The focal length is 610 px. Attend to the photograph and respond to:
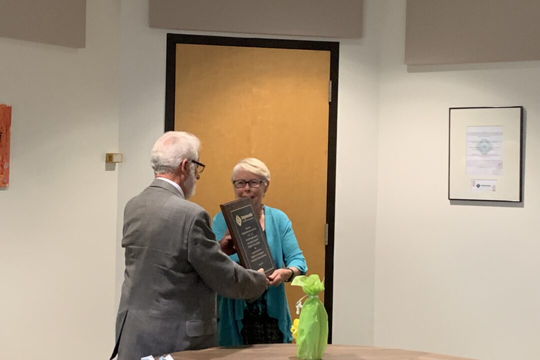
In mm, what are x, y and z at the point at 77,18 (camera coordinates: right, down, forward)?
(-1139, -959, 3607)

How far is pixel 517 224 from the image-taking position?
365 cm

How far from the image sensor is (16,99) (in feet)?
11.1

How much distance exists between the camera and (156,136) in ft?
12.6

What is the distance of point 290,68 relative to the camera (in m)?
3.92

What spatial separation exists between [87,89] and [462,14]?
234 cm

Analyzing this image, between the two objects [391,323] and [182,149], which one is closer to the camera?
[182,149]

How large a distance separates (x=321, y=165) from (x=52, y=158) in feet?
5.43

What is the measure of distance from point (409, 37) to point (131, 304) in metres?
2.57

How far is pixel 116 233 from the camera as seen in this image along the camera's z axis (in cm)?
382

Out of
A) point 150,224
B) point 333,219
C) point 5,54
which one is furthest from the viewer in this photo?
point 333,219

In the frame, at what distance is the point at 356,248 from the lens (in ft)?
13.1

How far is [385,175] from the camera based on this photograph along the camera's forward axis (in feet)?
13.2

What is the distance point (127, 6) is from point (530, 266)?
2.92 m

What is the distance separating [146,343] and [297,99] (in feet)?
6.96

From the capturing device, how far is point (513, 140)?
365cm

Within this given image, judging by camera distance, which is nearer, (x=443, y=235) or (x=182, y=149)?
(x=182, y=149)

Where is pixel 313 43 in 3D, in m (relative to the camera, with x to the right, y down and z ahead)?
(0.28, -0.88, 3.94)

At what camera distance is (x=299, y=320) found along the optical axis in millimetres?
2225

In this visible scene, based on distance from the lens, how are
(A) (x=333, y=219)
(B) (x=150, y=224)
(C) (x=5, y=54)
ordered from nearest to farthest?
1. (B) (x=150, y=224)
2. (C) (x=5, y=54)
3. (A) (x=333, y=219)

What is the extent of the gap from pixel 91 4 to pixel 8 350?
2.07 meters

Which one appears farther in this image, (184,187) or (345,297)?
(345,297)

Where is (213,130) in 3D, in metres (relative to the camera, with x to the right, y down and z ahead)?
(-0.36, -0.32, 3.87)
